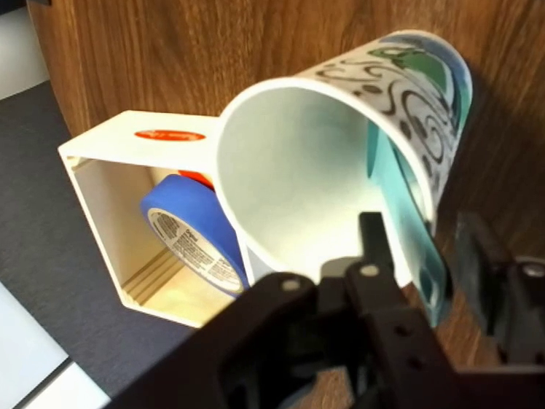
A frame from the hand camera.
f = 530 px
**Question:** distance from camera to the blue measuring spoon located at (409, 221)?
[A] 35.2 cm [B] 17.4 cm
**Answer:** B

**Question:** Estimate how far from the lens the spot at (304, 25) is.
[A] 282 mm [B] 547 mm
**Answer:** A

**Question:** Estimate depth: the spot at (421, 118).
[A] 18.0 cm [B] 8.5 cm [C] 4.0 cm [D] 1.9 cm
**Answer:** A

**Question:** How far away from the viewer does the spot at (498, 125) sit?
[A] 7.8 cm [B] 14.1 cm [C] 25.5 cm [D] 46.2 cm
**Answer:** C

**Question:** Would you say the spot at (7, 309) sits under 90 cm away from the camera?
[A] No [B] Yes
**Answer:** A

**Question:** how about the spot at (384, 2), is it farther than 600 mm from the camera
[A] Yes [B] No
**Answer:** B

